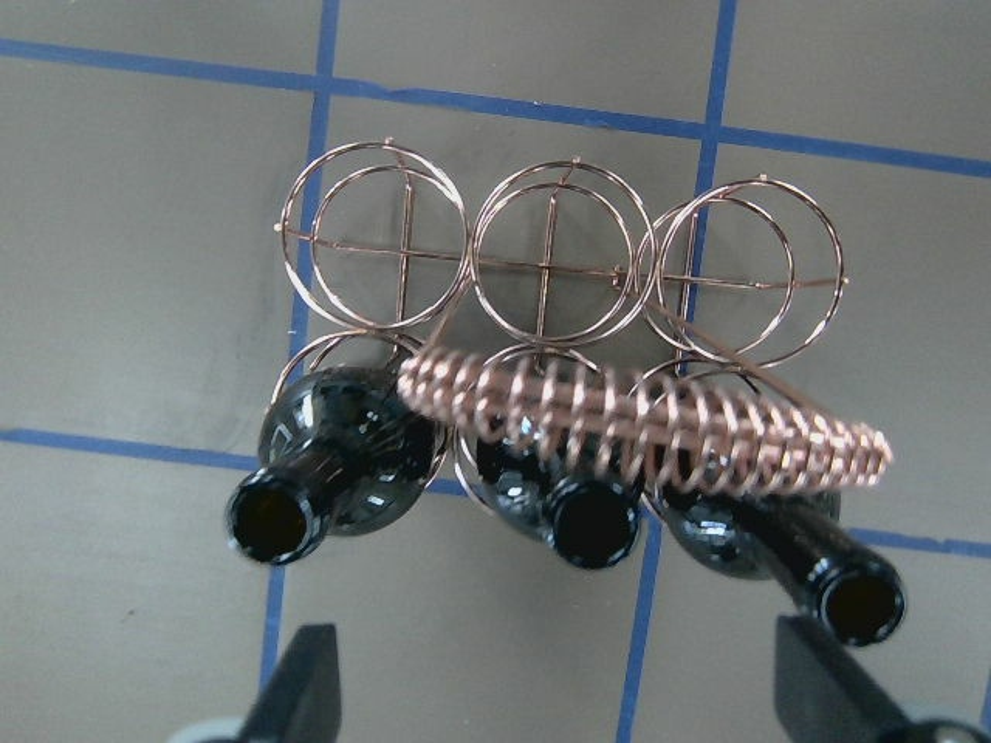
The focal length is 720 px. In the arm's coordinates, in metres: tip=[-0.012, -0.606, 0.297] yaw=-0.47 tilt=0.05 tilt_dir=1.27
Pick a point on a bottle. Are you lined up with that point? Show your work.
Bottle: at (346, 455)
Going straight down, the gripper lands at: (533, 504)
Gap right in the image ≈ -0.065 m
Gap up in the image ≈ 0.027 m
Image right, in the arm's axes = (cos(yaw), sin(yaw)) = (cos(-0.47), sin(-0.47)) = (0.892, -0.453)
Image up, in the arm's axes = (-sin(yaw), cos(yaw)) = (0.453, 0.892)
Move = gap right × image right + gap up × image up = -0.065 × (0.892, -0.453) + 0.027 × (0.453, 0.892) = (-0.046, 0.054) m
Target = tip + move = (-0.012, -0.606) + (-0.046, 0.054) = (-0.058, -0.552) m
Length of the move = √((-0.046)² + 0.054²) = 0.071 m
Lined up (within 0.02 m)? 0.071 ≥ 0.02, so no
